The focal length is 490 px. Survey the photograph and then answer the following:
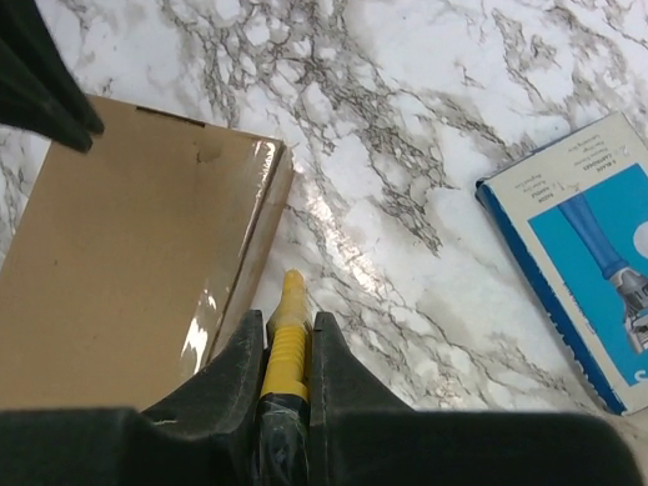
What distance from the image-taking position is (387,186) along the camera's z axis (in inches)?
16.08

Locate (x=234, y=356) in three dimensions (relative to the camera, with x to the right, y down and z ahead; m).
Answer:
(-0.019, 0.025, 0.105)

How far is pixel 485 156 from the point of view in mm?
404

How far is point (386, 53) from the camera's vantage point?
433mm

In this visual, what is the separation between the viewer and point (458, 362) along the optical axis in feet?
1.227

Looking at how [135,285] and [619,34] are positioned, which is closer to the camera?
[135,285]

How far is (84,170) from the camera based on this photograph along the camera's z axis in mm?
374

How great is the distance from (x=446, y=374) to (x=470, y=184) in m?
0.152

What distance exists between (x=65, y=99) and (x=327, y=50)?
0.253 meters

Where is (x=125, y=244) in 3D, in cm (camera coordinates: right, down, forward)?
(-14.6, 0.1, 35.8)

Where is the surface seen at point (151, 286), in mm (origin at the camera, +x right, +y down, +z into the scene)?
(-124, 31, 349)

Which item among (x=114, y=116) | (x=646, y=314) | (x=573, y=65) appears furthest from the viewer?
(x=573, y=65)

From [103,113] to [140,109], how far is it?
31 millimetres

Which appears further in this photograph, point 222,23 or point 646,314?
point 222,23

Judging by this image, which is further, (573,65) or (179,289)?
(573,65)

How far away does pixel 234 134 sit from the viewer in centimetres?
36.6

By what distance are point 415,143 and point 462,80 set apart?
0.223 feet

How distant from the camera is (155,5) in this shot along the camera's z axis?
0.471m

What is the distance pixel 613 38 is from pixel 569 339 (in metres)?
0.255

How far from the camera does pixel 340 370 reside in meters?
0.096

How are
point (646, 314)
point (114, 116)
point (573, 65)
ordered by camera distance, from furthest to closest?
point (573, 65), point (114, 116), point (646, 314)

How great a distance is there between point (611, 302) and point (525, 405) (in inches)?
3.78

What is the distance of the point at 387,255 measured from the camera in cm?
39.7
